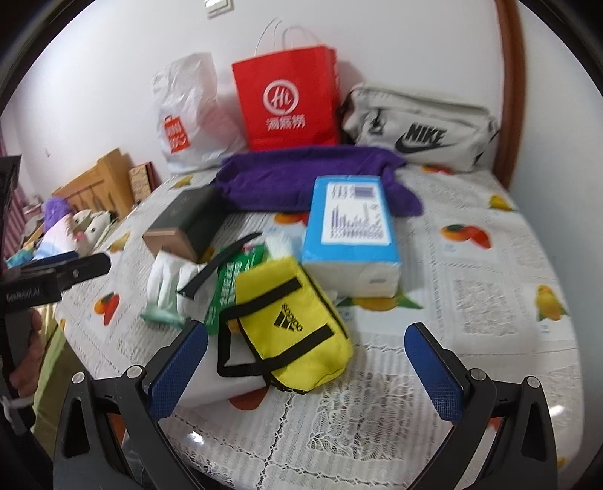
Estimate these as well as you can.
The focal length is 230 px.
Query: The blue tissue pack stays where it is. Does the green packet need to be moved left or right to reach it? Format: JSON
Result: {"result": "right"}
Query: Someone wants to drag the blue tissue pack to the purple towel at pixel (x=256, y=181). Do they drag it right or left in the picture? Format: JSON
Result: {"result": "left"}
Query: Does the blue tissue pack have a width smaller than 40mm? Format: JSON
Result: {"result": false}
Query: To drag the purple towel at pixel (x=256, y=181) across to the green packet, does it go up or down in the image? Format: JSON
Result: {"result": "down"}
Query: With the purple towel at pixel (x=256, y=181) as the destination, does the green packet travel closer to the camera or farther from the camera? Format: JSON
Result: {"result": "farther"}
